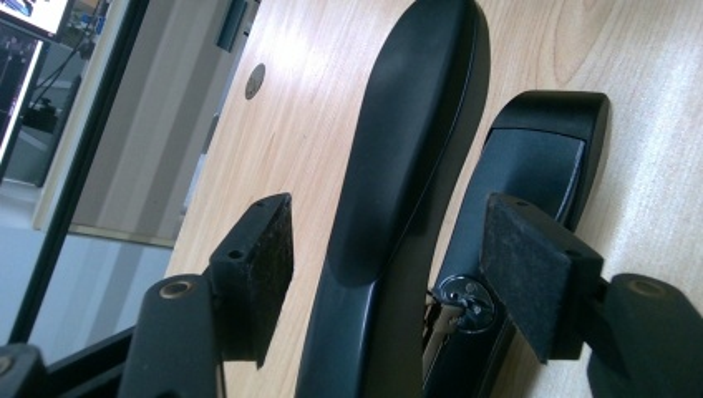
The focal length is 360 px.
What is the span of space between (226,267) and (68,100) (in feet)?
6.473

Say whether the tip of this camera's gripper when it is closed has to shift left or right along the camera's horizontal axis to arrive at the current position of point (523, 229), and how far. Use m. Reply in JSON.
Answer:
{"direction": "right", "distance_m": 0.030}

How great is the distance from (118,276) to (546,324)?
1525 millimetres

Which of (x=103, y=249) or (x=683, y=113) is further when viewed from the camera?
(x=103, y=249)

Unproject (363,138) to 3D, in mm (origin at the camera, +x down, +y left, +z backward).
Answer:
(-19, -4, -114)

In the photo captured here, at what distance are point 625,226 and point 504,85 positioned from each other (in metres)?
0.095

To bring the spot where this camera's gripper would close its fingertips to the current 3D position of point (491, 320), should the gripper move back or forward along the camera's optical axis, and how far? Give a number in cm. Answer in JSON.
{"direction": "forward", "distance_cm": 4.4}

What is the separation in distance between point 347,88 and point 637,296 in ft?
0.897

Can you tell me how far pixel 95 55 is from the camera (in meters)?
1.207

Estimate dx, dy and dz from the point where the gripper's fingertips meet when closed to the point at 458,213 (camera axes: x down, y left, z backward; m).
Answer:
(0.000, -0.045, -0.071)

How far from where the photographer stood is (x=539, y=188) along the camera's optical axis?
0.157m

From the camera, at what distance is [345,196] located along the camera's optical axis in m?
0.116

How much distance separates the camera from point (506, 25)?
0.676 ft

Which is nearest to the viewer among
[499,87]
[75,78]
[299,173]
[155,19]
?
[499,87]

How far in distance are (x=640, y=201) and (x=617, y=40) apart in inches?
2.98

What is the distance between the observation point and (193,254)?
1.528 ft

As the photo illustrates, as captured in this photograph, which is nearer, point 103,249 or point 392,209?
point 392,209

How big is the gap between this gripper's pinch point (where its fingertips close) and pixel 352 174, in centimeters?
1.8

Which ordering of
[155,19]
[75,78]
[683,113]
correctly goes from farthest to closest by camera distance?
[75,78] → [155,19] → [683,113]

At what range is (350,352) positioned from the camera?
107mm

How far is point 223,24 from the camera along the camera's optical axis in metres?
1.467

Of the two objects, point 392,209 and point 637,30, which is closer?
point 392,209

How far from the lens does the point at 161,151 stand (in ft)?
4.605

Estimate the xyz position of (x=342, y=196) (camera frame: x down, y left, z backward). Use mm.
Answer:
(-1, 3, -118)

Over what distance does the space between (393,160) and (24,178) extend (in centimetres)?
213.1

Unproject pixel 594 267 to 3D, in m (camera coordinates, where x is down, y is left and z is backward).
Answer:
(0.013, -0.045, -0.067)

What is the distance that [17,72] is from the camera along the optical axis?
141.2cm
